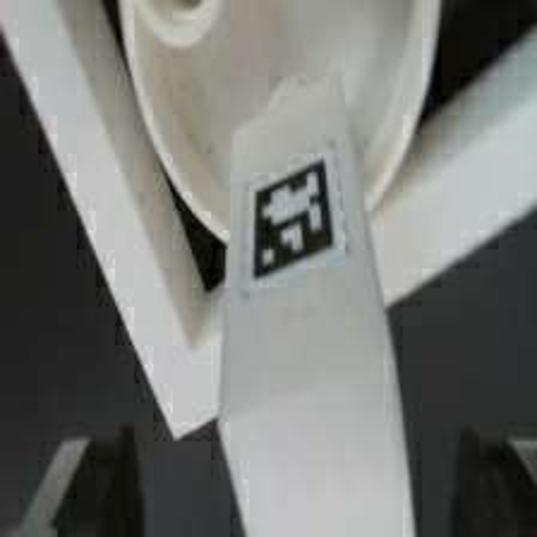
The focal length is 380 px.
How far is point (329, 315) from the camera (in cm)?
8.1
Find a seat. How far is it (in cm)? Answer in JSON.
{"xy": [216, 73], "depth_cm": 14.8}
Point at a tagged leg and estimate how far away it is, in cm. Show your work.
Location: (298, 264)
Edge pixels: (226, 325), (385, 306)
Apparent span = √((385 - 226)² + (325 - 306)²) = 160 px
Actual span ≈ 3.6 cm
Depth = focal length · actual span / apparent span = 380 · 3.6 / 160 = 8.6 cm
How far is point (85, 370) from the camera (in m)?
0.193
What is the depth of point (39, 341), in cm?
19.1
